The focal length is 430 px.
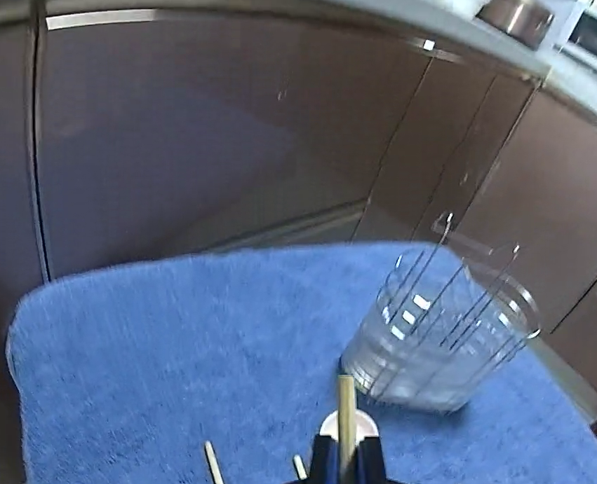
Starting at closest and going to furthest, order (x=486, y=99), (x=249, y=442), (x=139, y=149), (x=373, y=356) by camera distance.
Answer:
(x=249, y=442)
(x=373, y=356)
(x=139, y=149)
(x=486, y=99)

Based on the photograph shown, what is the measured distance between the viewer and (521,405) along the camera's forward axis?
0.433 m

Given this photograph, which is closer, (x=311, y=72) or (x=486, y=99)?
(x=311, y=72)

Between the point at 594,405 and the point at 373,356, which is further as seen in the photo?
the point at 594,405

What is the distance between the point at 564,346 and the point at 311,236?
0.932 meters

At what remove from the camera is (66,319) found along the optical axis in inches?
14.86

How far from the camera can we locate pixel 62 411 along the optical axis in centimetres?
30.4

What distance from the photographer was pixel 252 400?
362 mm

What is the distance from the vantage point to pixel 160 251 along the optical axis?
51.5 centimetres

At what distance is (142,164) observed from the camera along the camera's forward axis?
0.420 meters

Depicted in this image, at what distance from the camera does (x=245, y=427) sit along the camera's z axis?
0.339 meters

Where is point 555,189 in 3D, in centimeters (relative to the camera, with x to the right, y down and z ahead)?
(71.1, -18.2, 106.0)

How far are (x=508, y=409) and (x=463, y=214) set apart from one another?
95.0 centimetres

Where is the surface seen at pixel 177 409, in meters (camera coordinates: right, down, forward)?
(-0.106, 0.137, 0.336)

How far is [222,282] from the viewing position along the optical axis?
470 mm

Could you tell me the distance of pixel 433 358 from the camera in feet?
1.134

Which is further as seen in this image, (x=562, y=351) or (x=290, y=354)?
(x=562, y=351)

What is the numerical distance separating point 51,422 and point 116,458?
0.222 feet

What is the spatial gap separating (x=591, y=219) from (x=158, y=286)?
1.109 m

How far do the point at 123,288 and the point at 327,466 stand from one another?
15.13 inches

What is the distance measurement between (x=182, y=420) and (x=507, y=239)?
1156 mm

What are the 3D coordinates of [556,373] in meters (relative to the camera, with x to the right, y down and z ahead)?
(0.812, 0.386, 1.132)

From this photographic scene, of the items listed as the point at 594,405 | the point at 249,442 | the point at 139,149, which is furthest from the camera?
the point at 594,405
